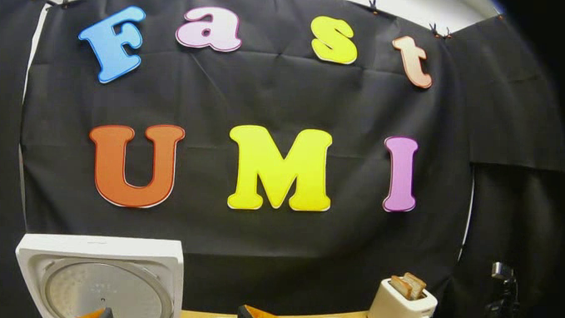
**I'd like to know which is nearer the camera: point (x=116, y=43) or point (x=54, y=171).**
That would be point (x=54, y=171).

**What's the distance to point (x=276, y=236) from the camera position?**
Roughly 84.0 cm.

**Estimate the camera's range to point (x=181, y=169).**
Estimated at 79.2 cm.

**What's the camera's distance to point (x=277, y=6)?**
About 89.9 cm from the camera.

